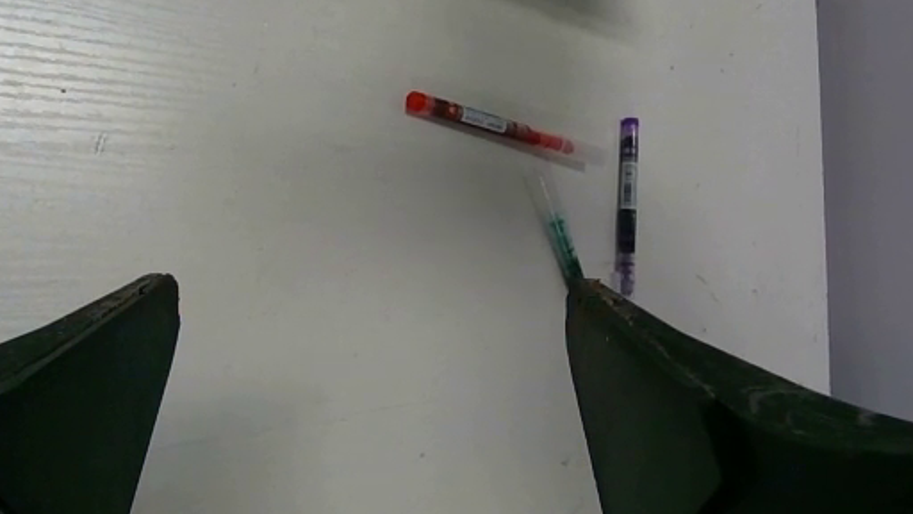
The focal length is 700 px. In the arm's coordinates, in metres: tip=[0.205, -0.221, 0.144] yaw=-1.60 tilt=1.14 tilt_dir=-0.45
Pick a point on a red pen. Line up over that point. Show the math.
Red pen: pixel (487, 127)
Going straight down, the gripper lands at: (134, 285)
Gap right in the picture ≈ 0.171 m
Gap up in the picture ≈ 0.079 m
Picture right, in the arm's axes = (cos(yaw), sin(yaw)) = (cos(-1.60), sin(-1.60)) = (-0.029, -1.000)
Picture up, in the arm's axes = (-sin(yaw), cos(yaw)) = (1.000, -0.029)
Move = gap right * picture right + gap up * picture up = 0.171 * (-0.029, -1.000) + 0.079 * (1.000, -0.029) = (0.074, -0.173) m
New position = tip + move = (0.205, -0.221) + (0.074, -0.173) = (0.279, -0.394) m
Distance to move = sqrt(0.074^2 + (-0.173)^2) = 0.188 m
Lined up before moving (within 0.02 m)? 0.188 >= 0.02, so no
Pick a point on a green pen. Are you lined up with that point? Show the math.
Green pen: pixel (557, 229)
Going straight down, the gripper lands at: (134, 285)
Gap right in the picture ≈ 0.233 m
Gap up in the picture ≈ 0.031 m
Picture right, in the arm's axes = (cos(yaw), sin(yaw)) = (cos(-1.60), sin(-1.60)) = (-0.029, -1.000)
Picture up, in the arm's axes = (-sin(yaw), cos(yaw)) = (1.000, -0.029)
Move = gap right * picture right + gap up * picture up = 0.233 * (-0.029, -1.000) + 0.031 * (1.000, -0.029) = (0.024, -0.234) m
New position = tip + move = (0.205, -0.221) + (0.024, -0.234) = (0.229, -0.455) m
Distance to move = sqrt(0.024^2 + (-0.234)^2) = 0.235 m
Lined up (within 0.02 m)? 0.235 >= 0.02, so no
